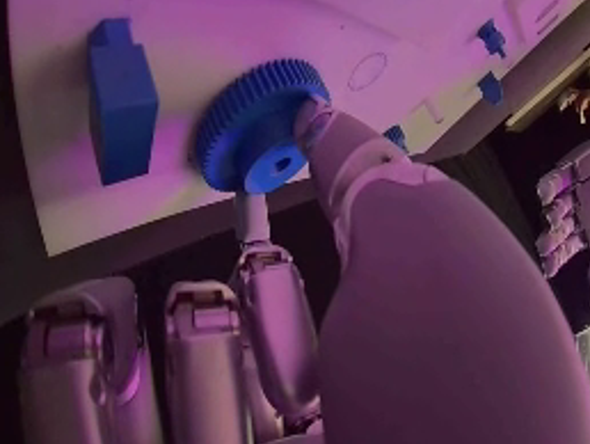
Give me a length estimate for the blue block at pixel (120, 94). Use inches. That's around 1.2 inches.
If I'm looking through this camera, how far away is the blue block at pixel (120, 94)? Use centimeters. Its depth is about 4.9 centimeters.
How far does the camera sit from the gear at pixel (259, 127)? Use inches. The gear at pixel (259, 127) sits about 4.4 inches away.
